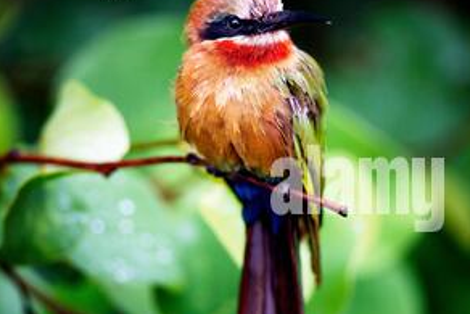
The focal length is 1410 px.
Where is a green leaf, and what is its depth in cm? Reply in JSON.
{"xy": [100, 237], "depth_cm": 82.0}
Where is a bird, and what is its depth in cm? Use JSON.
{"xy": [245, 147], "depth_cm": 65.3}
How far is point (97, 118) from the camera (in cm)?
75.0
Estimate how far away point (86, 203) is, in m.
0.812
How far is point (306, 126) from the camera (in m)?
0.669
